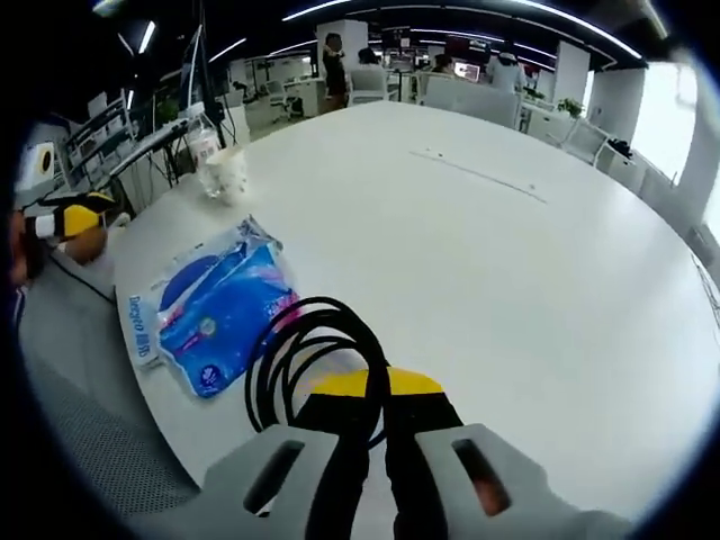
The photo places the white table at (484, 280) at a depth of 0.222 m.
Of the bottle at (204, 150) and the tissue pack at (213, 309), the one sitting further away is the bottle.
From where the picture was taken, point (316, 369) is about 0.165 m away.
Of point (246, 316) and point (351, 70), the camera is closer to point (246, 316).
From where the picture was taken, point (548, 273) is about 0.224 m away.
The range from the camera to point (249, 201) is 0.330 m.
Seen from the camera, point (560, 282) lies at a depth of 0.215 m.
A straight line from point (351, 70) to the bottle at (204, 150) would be 3.043 m long.
